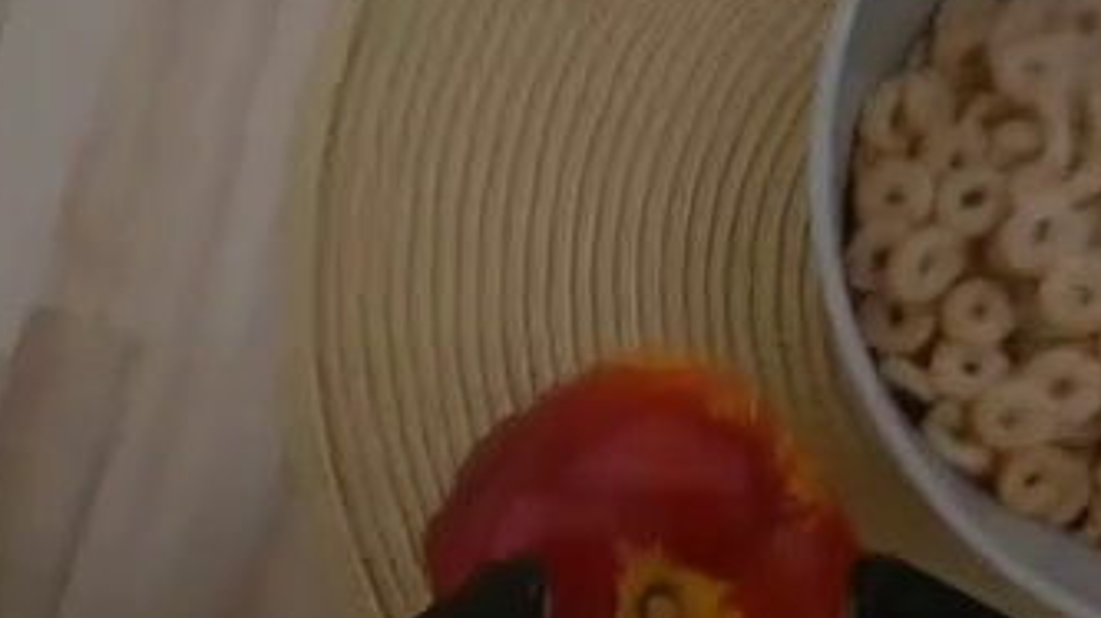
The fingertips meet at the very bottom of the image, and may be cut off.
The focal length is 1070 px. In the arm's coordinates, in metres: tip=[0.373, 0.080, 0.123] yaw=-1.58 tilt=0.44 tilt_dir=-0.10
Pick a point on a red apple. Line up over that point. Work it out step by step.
Red apple: at (646, 576)
Spot straight below the gripper: (676, 581)
Error right in the picture: about -0.004 m
Error up in the picture: about 0.000 m
Picture right, in the arm's axes = (cos(yaw), sin(yaw)) = (cos(-1.58), sin(-1.58)) = (-0.009, -1.000)
Picture up, in the arm's axes = (-sin(yaw), cos(yaw)) = (1.000, -0.009)
Move = error right * picture right + error up * picture up = -0.004 * (-0.009, -1.000) + 0.000 * (1.000, -0.009) = (0.000, 0.004) m
Goal = tip + move = (0.373, 0.080) + (0.000, 0.004) = (0.373, 0.084) m
Distance to move = sqrt(0.000^2 + 0.004^2) = 0.004 m
Lined up already (within 0.02 m)? 0.004 < 0.02, so yes
